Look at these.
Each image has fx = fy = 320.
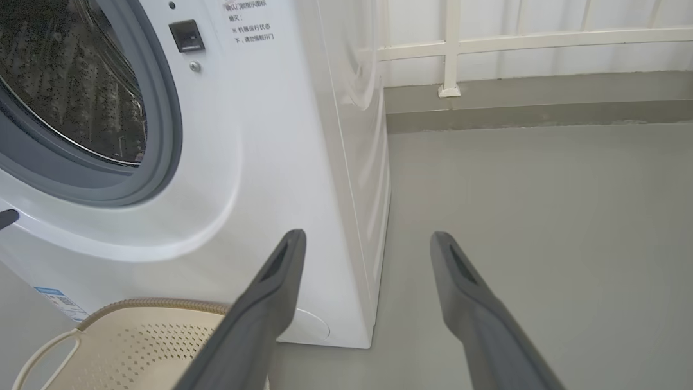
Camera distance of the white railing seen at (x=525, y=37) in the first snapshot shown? 81.9 cm
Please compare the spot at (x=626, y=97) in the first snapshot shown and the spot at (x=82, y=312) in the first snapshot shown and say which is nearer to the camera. the spot at (x=82, y=312) in the first snapshot shown
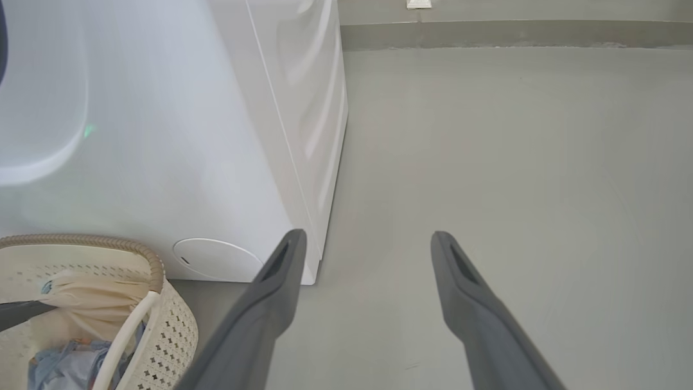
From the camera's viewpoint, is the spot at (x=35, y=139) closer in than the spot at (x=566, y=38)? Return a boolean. true
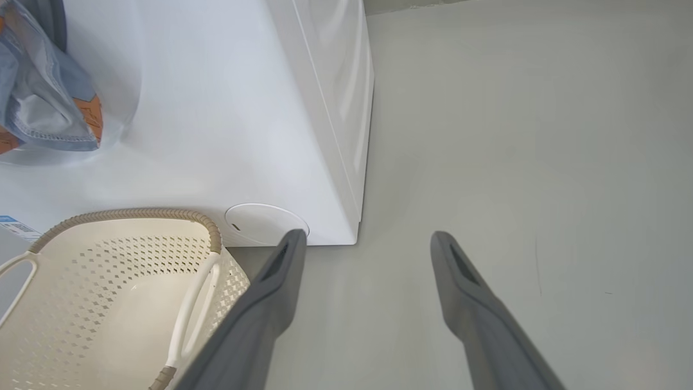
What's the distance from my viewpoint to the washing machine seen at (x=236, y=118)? 25.9 cm
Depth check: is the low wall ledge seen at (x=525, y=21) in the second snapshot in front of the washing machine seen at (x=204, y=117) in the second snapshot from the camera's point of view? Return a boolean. false
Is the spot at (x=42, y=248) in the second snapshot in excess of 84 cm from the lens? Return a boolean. false
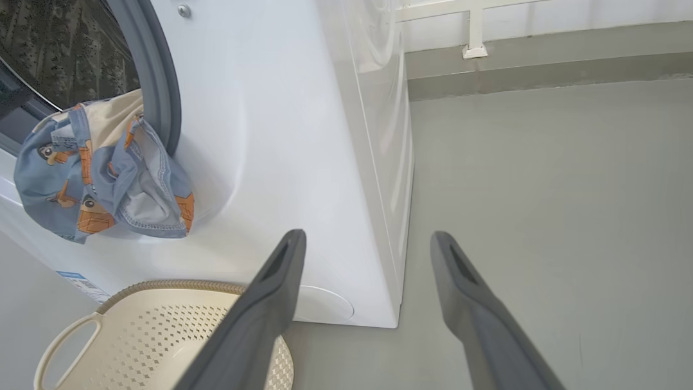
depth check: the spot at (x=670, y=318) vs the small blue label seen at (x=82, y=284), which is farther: the small blue label seen at (x=82, y=284)
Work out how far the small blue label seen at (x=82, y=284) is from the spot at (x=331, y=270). 47.5 cm
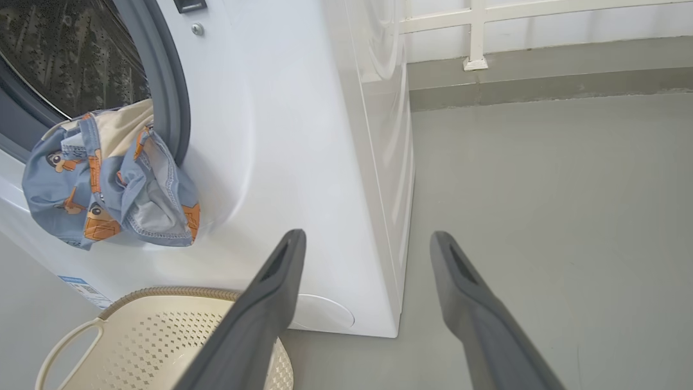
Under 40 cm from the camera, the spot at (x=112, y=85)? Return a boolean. false
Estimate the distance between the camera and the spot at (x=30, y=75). 39.9 cm
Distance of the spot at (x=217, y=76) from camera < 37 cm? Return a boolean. true
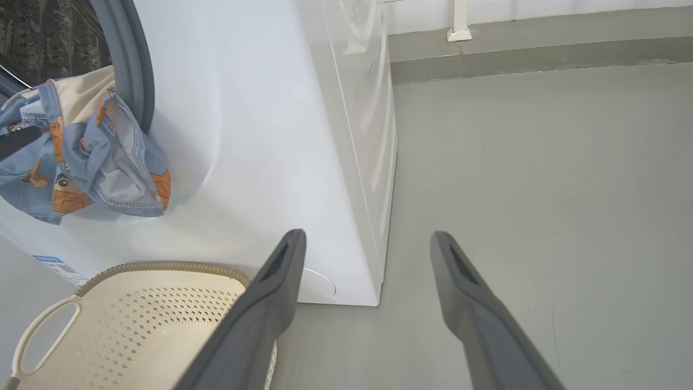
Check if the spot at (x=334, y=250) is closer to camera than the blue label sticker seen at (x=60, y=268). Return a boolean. true
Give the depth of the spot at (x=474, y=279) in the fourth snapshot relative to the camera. 7.8 cm
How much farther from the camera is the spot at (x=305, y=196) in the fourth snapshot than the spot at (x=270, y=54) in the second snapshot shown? 4.4 cm
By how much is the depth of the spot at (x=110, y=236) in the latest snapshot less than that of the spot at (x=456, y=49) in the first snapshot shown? 44.8 cm
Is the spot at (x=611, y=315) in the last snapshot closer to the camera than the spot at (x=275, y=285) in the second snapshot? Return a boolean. false
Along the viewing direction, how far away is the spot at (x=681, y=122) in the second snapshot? 54.4 cm
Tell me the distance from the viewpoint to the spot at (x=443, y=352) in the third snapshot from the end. 41.0 cm
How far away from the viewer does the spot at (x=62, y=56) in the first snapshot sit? 52.1 cm
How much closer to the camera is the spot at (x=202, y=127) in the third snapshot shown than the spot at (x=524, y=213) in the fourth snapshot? 26.4 cm
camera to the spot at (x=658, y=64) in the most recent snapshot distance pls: 71.4 cm
